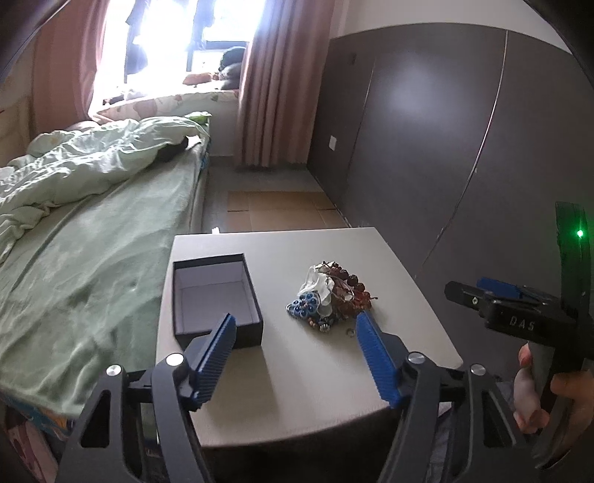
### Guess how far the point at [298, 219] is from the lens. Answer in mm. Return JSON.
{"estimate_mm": 1304}

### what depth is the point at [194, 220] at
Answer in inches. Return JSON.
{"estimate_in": 30.5}

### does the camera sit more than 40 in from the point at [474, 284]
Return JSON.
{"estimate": false}

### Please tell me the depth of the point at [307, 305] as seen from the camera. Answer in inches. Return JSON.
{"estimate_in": 12.5}

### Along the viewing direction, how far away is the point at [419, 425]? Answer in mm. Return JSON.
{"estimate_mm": 44}

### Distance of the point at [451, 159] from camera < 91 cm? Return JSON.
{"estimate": true}

